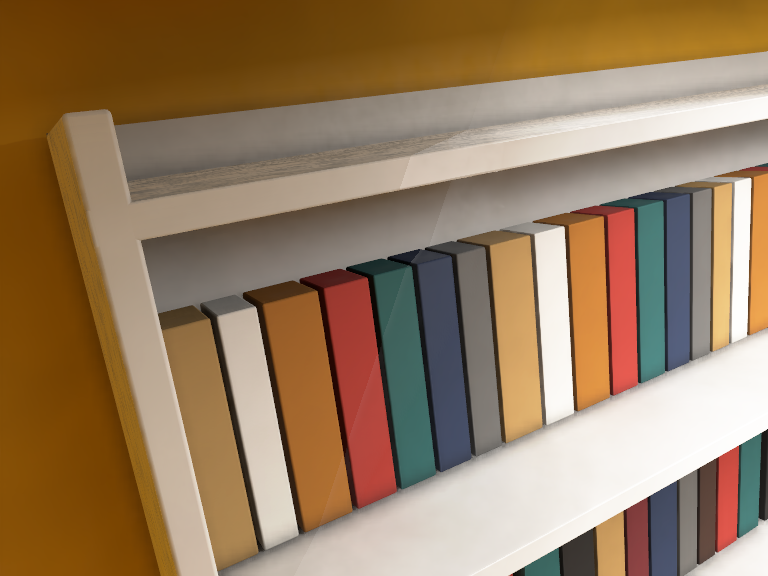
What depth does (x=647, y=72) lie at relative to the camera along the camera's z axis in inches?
56.96

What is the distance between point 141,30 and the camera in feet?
3.187

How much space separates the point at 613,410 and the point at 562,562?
346 millimetres

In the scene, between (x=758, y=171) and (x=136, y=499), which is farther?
(x=758, y=171)

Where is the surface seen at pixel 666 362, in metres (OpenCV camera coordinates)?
(0.616, 0.162, 1.372)

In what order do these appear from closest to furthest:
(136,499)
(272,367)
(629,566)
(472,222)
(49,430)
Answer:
(272,367)
(49,430)
(136,499)
(472,222)
(629,566)

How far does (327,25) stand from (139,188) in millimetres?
542

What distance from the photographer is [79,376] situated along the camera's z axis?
1013 millimetres

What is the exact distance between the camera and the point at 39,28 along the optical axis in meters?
0.906

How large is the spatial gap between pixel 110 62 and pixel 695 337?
1.278 meters

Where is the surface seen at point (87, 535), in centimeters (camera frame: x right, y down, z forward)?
(-50.0, 41.8, 106.1)

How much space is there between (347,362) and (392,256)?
0.706 ft

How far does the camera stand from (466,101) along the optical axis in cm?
121.9

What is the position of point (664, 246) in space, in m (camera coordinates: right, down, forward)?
(0.582, -0.086, 1.306)

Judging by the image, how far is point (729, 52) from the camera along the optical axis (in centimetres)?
166.1

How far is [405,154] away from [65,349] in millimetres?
643

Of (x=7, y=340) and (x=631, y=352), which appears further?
(x=631, y=352)

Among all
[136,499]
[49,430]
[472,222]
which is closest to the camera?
[49,430]

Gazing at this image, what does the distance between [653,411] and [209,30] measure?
41.77 inches

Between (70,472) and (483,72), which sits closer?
(70,472)

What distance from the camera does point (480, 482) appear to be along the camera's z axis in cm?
106.8

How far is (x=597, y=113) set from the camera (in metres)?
1.187

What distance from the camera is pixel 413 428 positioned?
105.9 cm
